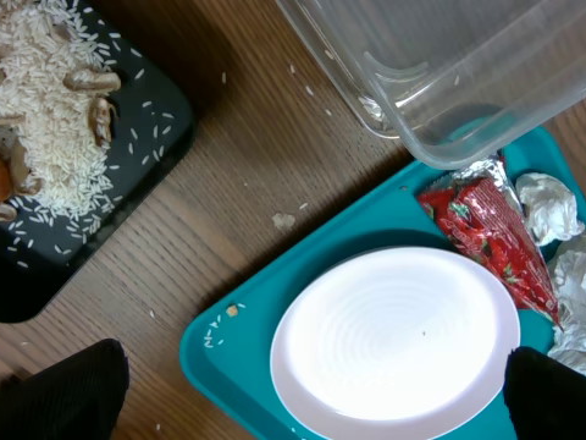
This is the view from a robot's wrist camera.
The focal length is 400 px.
Fill the blank with left or right so the sentence is incorrect for the camera view: 'The gripper is not to the ___ of the tissue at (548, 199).'
Answer:
Left.
To extend this photo's scene beyond the gripper, continuing away from the red wrapper, should I add canvas on the left or right edge?
Answer:
Left.
Bucketing x into two bins where bin 0 is the left half, which does the red wrapper fall in, column 0 or column 1?
Answer:
Column 1.
